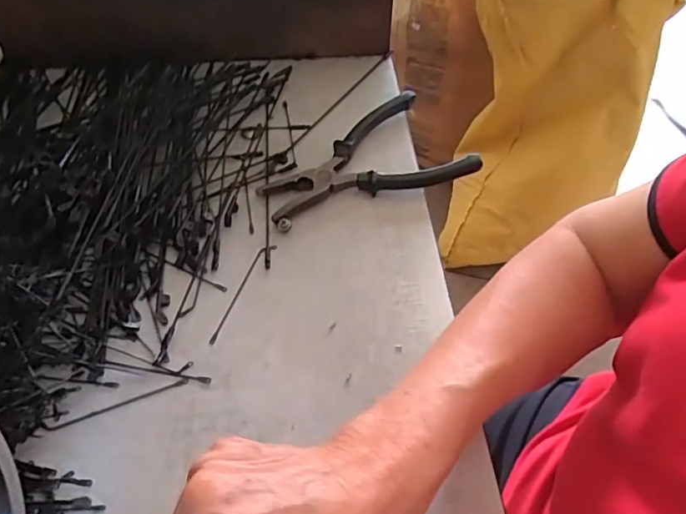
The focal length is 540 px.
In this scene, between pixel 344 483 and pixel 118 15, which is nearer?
pixel 344 483

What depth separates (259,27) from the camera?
50.8cm

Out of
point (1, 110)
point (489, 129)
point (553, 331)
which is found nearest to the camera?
point (553, 331)

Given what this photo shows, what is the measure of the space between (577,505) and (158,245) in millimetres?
314

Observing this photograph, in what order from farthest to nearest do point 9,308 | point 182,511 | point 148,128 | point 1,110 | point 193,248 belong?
point 1,110, point 148,128, point 193,248, point 9,308, point 182,511

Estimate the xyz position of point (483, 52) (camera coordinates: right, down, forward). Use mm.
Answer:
(304, -440, 1131)

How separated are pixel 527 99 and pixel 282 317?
0.85 meters

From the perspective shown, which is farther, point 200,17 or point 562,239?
point 200,17

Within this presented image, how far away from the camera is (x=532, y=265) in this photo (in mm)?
314

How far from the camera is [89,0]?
0.46 meters

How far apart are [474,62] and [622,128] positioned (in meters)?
0.35

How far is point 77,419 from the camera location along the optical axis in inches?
12.88

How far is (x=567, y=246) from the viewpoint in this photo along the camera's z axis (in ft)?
1.03

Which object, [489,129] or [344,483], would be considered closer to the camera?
[344,483]

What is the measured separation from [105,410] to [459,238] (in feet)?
3.25

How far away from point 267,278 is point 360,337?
0.08 meters

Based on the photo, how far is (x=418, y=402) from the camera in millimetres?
253

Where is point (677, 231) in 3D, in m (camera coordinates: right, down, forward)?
(0.166, -0.013, 0.262)

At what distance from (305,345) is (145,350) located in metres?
0.10

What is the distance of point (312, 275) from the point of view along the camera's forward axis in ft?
1.28

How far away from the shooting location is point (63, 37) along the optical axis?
480mm

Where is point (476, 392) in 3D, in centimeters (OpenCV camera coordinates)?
(6.4, 6.5, 25.8)

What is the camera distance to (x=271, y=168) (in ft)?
1.45
